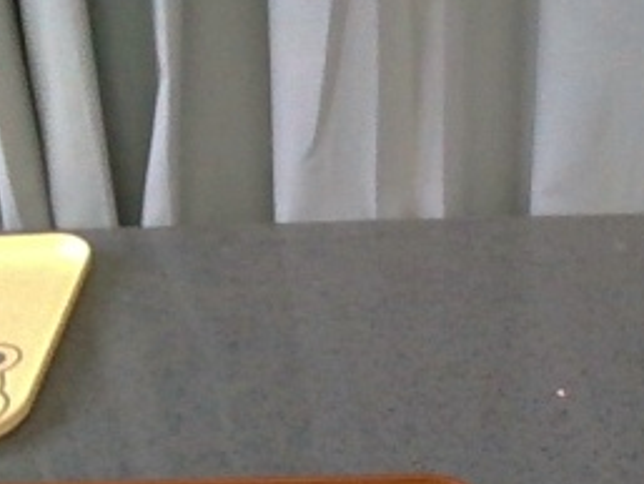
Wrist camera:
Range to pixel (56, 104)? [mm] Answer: Roughly 690 mm.
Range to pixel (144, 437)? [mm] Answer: Roughly 516 mm.
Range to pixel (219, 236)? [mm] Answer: Roughly 716 mm.
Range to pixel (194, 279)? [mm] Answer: Roughly 661 mm.
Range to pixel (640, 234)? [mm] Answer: Roughly 694 mm.
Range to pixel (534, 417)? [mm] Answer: Roughly 512 mm.
